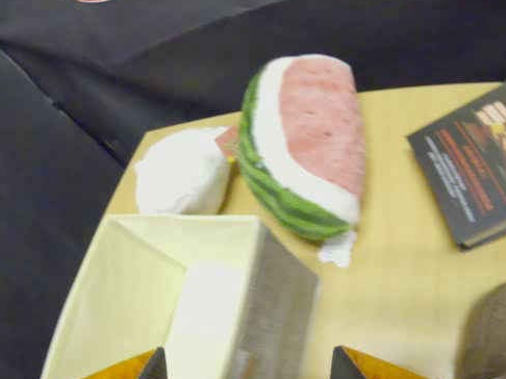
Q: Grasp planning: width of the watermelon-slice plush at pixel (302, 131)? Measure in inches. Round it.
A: 6
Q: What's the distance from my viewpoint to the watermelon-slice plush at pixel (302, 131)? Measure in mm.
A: 348
